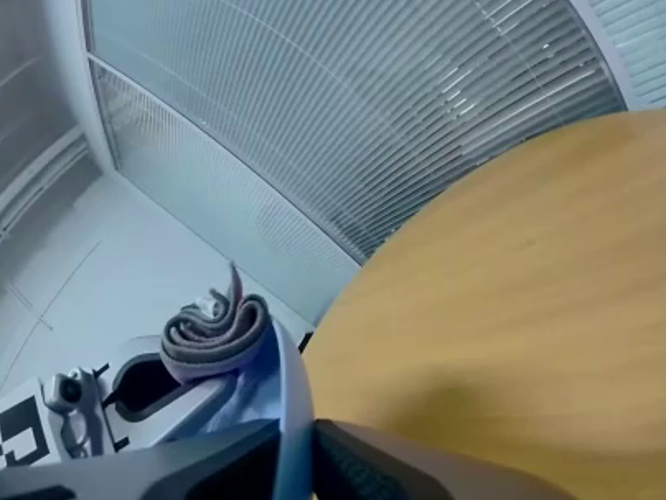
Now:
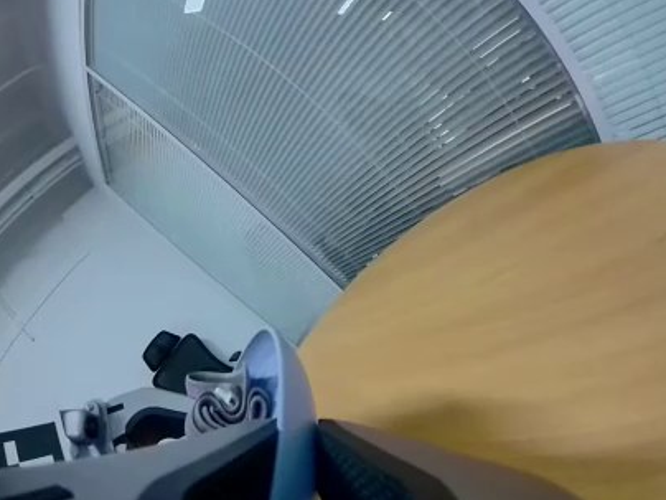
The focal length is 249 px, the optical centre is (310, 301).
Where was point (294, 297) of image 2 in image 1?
[309, 276]
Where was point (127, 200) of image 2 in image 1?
[138, 185]
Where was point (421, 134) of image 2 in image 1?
[438, 103]
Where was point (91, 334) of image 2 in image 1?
[109, 319]
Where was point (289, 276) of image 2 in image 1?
[304, 254]
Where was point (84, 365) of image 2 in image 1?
[104, 350]
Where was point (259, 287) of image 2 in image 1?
[274, 267]
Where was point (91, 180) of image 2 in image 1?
[100, 167]
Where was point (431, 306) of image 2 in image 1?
[456, 277]
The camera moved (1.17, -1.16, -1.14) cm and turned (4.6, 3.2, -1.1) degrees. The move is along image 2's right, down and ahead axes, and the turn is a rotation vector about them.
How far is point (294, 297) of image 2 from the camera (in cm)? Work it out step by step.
Match in image 1: (309, 276)
Lens distortion: small
Without the rotation = (309, 276) rotated by (-4.6, -3.2, 1.1) degrees = (295, 296)
Parallax in x = 295 - 294 = 1 px, too small to triangulate
Estimated depth ~ 155.1 cm
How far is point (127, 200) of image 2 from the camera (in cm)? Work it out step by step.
Match in image 1: (138, 185)
Lens distortion: too large to triangulate
Estimated depth ~ 168.5 cm
